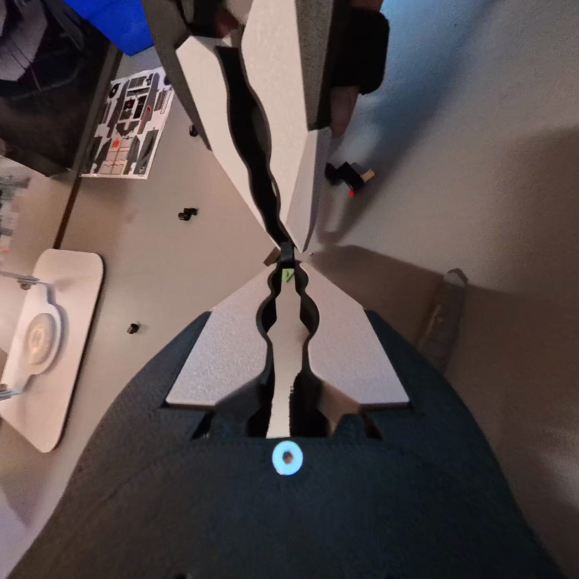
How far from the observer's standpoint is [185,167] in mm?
254

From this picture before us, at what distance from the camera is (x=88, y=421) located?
24.9 cm

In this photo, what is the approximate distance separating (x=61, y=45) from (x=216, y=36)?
16.68 inches

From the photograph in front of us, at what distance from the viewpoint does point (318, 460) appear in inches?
1.92

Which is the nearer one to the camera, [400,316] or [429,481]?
[429,481]

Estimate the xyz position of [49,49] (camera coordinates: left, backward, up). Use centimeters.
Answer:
(31.8, -32.2, 31.8)

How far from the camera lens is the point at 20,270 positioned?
1.233ft

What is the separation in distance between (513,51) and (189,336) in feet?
0.782

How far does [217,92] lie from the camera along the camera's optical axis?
0.346 ft

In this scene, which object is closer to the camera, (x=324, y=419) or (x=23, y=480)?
(x=324, y=419)

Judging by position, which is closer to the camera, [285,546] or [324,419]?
[285,546]

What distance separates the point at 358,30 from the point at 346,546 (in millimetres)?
145

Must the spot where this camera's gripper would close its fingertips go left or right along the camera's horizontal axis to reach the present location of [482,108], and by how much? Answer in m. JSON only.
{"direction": "right", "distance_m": 0.116}

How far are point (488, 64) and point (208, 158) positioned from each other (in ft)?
0.729

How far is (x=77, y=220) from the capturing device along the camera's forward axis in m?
0.329

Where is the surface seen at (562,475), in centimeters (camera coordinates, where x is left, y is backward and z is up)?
(-12.1, -10.8, -8.2)

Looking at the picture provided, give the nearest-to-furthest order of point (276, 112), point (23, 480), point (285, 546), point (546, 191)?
point (285, 546), point (276, 112), point (546, 191), point (23, 480)

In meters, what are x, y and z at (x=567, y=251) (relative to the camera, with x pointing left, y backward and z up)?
(-0.137, -0.119, 0.019)

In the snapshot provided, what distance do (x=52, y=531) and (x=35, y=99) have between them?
1.626 ft

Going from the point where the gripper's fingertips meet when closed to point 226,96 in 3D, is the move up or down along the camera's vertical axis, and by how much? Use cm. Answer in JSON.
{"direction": "up", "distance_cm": 6.7}

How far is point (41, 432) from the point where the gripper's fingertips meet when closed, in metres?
0.351

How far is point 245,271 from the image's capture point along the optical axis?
20.0cm

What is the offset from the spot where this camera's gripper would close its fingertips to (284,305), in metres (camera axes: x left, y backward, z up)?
(0.004, -0.028, -0.027)

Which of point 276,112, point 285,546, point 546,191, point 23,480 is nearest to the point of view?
point 285,546

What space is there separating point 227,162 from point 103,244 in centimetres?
25.5

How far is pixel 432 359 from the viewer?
0.130m

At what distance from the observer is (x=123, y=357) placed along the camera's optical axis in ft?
0.797
